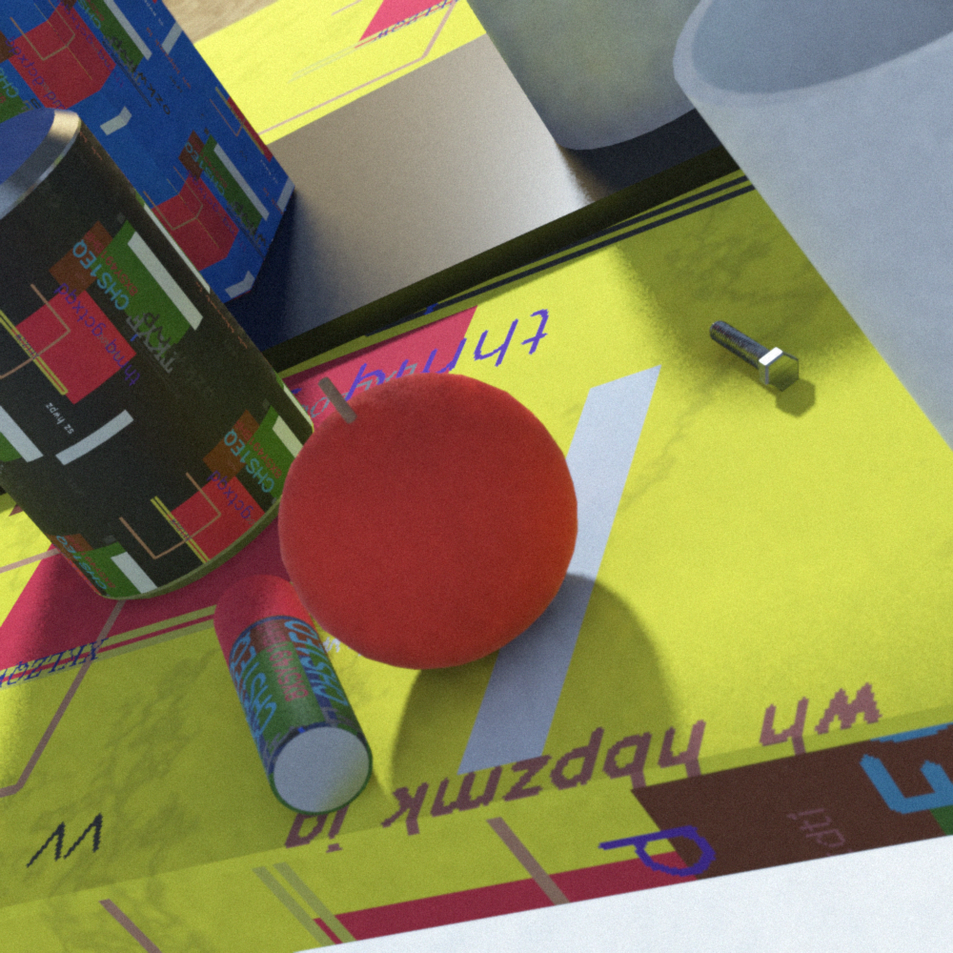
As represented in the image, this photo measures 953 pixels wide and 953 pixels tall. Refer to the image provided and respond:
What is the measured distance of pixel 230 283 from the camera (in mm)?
616

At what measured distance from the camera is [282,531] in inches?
15.40

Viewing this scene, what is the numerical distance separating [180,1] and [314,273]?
2480 millimetres

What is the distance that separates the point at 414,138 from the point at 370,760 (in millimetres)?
303

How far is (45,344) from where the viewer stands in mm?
465

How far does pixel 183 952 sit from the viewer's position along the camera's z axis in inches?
16.70

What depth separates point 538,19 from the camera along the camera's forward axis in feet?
1.73

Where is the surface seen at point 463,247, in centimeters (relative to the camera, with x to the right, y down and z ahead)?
(-0.4, -6.4, 55.1)

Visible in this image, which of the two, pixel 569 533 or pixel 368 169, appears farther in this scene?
pixel 368 169

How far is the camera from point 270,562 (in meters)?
0.49

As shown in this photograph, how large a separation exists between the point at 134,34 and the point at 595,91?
0.16 metres

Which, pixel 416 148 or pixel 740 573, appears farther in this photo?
pixel 416 148

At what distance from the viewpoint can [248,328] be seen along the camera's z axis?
0.59m

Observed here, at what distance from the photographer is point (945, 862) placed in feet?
4.96

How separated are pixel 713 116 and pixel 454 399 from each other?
0.13 meters

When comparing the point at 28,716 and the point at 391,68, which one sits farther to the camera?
the point at 391,68

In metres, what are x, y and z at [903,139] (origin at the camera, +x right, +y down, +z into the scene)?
(0.054, -0.043, 0.249)
